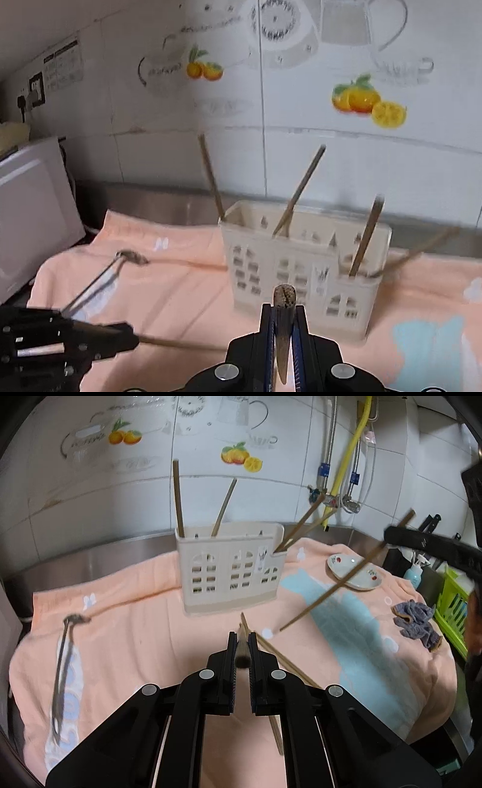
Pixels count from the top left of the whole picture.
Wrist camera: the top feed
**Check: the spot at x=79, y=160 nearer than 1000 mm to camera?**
yes

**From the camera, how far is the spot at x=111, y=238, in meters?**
~0.603 m

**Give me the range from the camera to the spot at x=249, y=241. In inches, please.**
~13.3 in

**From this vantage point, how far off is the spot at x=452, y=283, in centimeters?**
~34.6 cm

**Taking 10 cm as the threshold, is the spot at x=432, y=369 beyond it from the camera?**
yes

